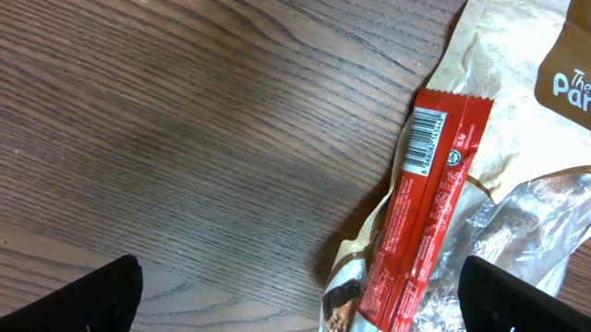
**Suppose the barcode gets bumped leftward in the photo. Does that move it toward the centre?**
yes

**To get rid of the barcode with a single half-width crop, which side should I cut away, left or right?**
right

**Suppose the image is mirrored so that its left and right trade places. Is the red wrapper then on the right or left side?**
left

